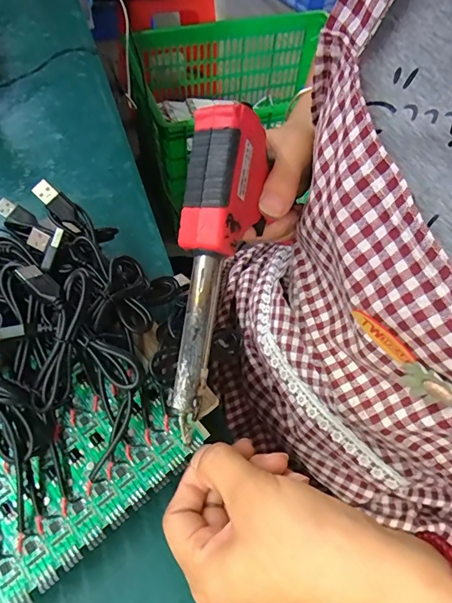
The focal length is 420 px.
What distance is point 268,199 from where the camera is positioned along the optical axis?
0.847 feet

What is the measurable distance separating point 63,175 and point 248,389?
271 mm

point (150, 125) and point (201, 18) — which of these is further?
point (201, 18)

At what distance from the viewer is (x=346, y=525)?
17.3 cm

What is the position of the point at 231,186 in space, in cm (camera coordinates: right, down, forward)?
(0.3, -6.1, 22.1)

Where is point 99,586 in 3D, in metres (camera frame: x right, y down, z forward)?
(-0.068, 0.154, 0.225)

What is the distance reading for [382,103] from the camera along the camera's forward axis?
215mm

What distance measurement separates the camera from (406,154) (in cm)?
20.4

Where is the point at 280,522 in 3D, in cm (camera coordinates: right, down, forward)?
(2.3, 9.5, 17.8)

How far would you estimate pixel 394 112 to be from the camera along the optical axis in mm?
209

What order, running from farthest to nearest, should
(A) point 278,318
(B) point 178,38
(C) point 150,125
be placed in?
(B) point 178,38 → (C) point 150,125 → (A) point 278,318

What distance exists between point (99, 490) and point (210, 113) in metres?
0.212

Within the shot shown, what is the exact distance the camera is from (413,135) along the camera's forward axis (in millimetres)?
199

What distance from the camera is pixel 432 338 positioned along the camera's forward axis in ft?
0.625

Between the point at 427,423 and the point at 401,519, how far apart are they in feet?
0.480

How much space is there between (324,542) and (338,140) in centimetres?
19.4

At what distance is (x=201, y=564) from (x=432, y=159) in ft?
0.703

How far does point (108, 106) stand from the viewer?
1.531 feet

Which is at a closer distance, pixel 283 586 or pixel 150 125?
pixel 283 586

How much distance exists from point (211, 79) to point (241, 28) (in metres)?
0.172

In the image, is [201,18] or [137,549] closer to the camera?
[137,549]

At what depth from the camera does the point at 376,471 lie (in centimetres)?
31.6

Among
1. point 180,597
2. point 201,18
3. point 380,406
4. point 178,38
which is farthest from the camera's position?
point 201,18
